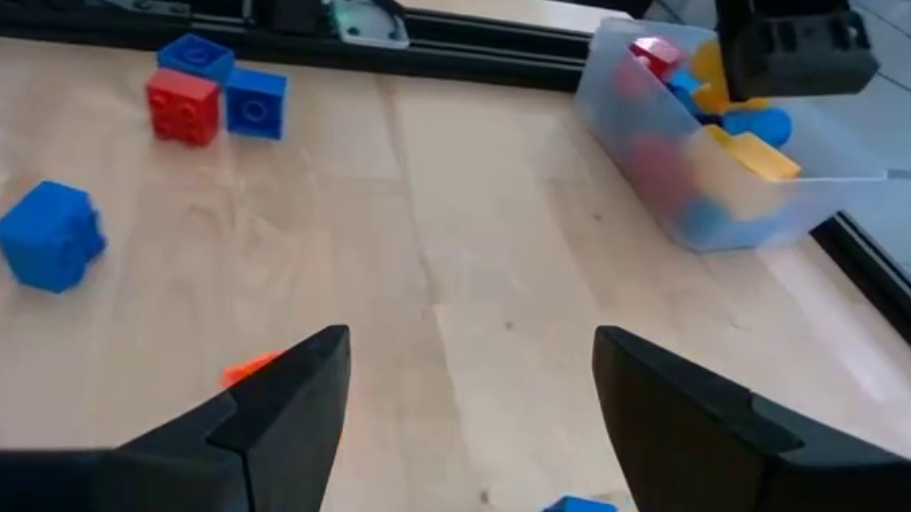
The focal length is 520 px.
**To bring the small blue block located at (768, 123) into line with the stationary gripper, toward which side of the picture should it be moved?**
Left.

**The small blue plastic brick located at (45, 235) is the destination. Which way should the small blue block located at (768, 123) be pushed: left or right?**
Left.

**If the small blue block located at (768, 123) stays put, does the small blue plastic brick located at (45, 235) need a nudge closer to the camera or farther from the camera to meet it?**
Farther.

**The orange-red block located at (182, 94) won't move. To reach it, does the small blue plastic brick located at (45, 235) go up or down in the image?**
Up.

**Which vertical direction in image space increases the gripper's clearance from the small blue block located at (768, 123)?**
Down.

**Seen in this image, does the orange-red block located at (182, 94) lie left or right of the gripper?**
Left.

